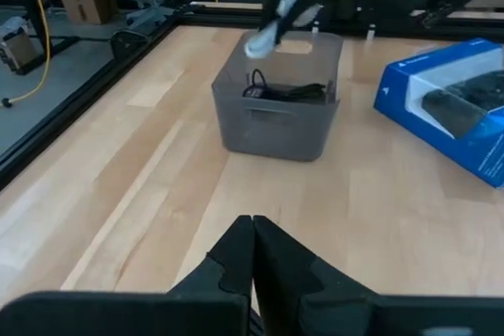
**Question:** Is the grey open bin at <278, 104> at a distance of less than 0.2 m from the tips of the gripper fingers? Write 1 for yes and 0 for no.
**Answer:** 0

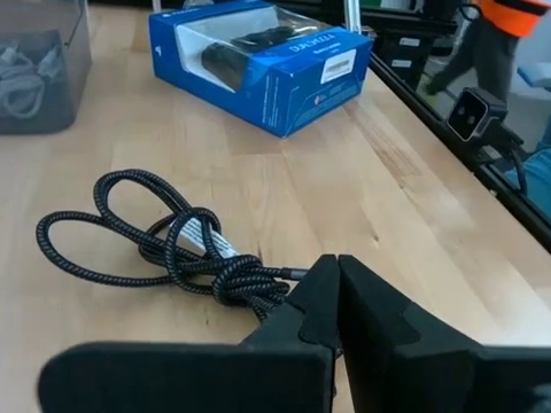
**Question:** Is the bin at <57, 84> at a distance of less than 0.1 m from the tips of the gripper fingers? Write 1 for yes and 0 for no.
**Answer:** 0

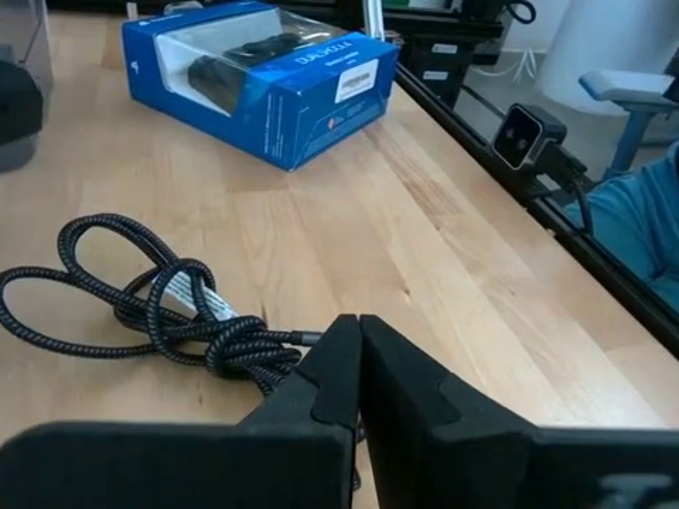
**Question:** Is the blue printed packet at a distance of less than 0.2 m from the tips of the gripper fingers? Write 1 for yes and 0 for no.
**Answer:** 0

